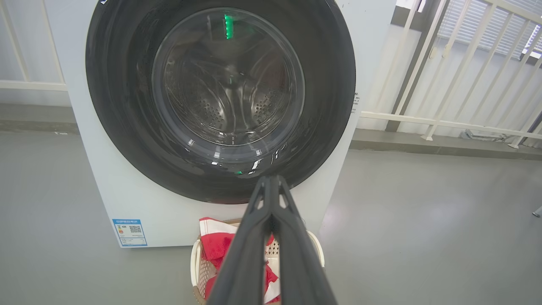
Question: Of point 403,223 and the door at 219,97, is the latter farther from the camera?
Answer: No.

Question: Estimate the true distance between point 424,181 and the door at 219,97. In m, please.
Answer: Approx. 1.207 m.

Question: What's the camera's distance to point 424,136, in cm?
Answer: Approx. 162.7 cm.

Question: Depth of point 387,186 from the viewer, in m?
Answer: Approx. 1.036 m.

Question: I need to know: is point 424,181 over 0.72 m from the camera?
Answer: Yes.

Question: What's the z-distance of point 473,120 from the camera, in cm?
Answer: Approx. 158.2 cm.

